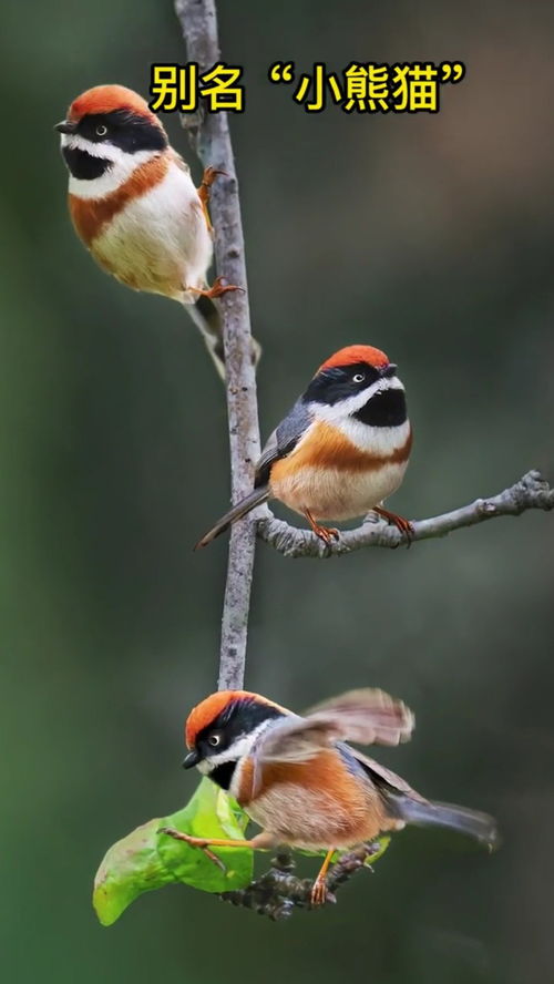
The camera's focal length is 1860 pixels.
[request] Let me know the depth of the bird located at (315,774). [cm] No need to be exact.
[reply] About 53 centimeters from the camera.
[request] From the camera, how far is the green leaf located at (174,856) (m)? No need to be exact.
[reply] Roughly 0.55 meters.
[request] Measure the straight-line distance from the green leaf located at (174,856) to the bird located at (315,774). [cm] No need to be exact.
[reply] Just about 5 centimeters.
